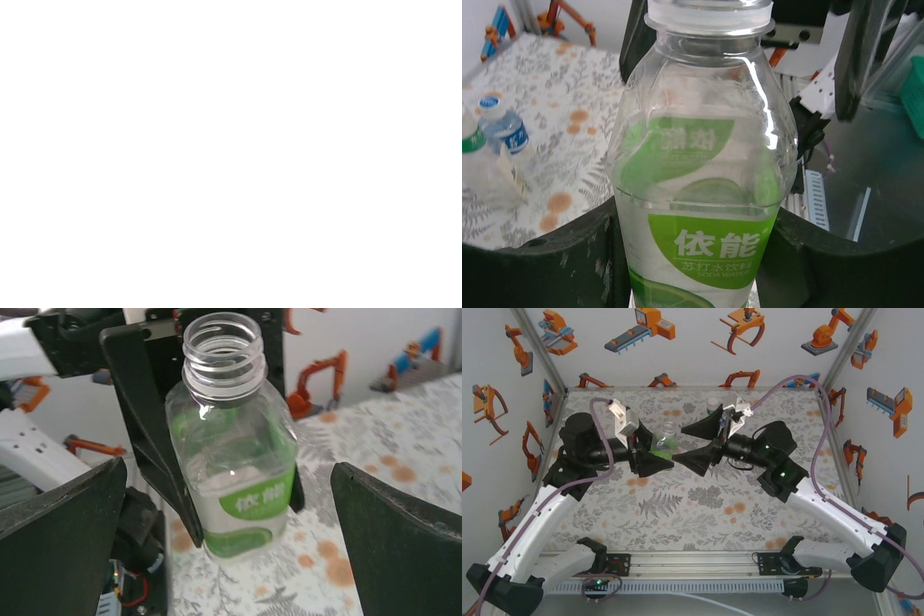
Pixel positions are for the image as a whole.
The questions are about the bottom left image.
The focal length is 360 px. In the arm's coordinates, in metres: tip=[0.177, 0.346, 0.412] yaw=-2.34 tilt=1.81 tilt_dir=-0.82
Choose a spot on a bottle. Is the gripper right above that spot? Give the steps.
Bottle: at (235, 471)
Where the gripper would land: (234, 493)
Error right in the image ≈ 0.002 m
Error up in the image ≈ 0.007 m
Image right, in the arm's axes = (cos(yaw), sin(yaw)) = (cos(-2.34), sin(-2.34)) = (-0.696, -0.718)
Image up, in the arm's axes = (-sin(yaw), cos(yaw)) = (0.718, -0.696)
Move = error right × image right + error up × image up = 0.002 × (-0.696, -0.718) + 0.007 × (0.718, -0.696) = (0.004, -0.006) m
New position = tip + move = (0.177, 0.346) + (0.004, -0.006) = (0.181, 0.340) m
Distance to move = √(0.004² + (-0.006)²) = 0.007 m
Lined up (within 0.02 m)? 0.007 < 0.02, so yes
